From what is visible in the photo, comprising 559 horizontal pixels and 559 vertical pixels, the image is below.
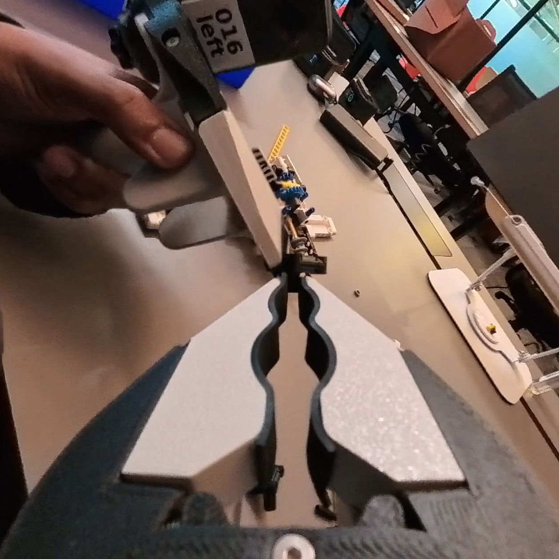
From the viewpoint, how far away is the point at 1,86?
0.170 metres

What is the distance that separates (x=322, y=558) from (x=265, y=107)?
0.561 m

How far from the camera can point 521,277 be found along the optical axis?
1955 millimetres

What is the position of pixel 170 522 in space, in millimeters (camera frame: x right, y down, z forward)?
(-18, 40, 56)

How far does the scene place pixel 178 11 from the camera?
17.5 cm

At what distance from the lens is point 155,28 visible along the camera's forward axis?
0.160m

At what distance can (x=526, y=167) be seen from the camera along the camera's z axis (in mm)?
466

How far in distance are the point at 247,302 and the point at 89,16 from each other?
1.393 feet

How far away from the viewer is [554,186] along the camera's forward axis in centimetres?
44.7

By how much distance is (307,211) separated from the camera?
1.091ft

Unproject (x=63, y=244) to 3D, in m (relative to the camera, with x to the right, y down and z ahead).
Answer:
(-0.133, -0.020, 0.231)

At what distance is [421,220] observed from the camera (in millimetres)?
676

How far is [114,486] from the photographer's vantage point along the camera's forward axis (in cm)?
6.1

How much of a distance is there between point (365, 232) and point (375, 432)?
456 millimetres

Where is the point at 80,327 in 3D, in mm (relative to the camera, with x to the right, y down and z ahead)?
(-113, 29, 207)
